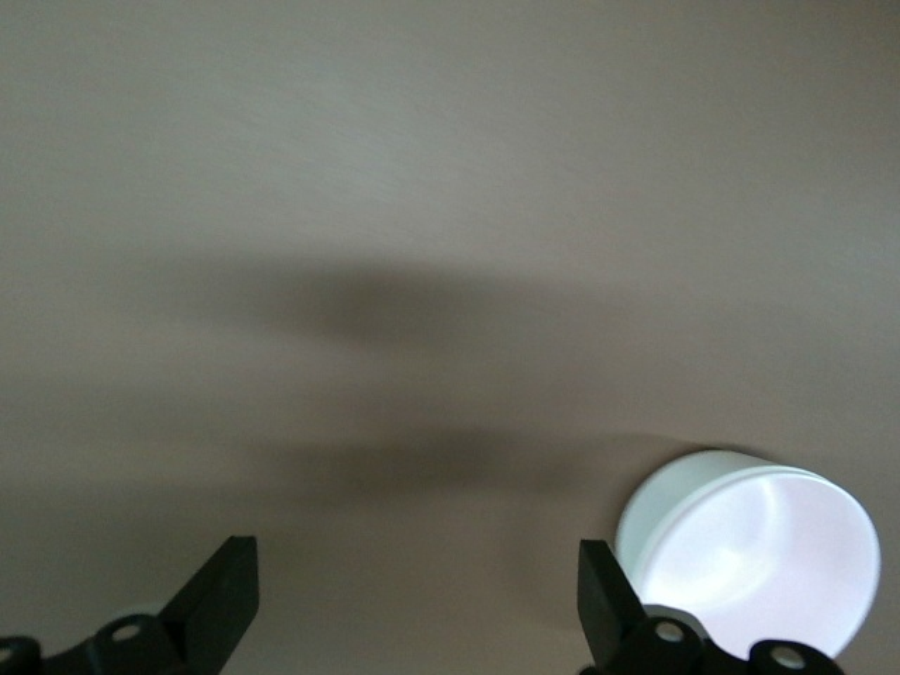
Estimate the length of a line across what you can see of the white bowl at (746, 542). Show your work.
True size ~ 13.6 cm
Edge pixels: (635, 494), (869, 611)
Size in the image = sqrt((869 - 635)**2 + (611 - 494)**2) = 262 px
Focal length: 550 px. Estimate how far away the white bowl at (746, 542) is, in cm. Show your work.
Depth = focal length * true size / size in the image = 550 * 13.6 / 262 = 28.5 cm
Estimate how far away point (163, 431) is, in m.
0.253
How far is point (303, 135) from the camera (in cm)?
23.2
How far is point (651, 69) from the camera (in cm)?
24.3
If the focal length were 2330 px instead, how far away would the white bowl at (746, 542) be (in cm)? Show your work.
Depth = focal length * true size / size in the image = 2330 * 13.6 / 262 = 120.9 cm
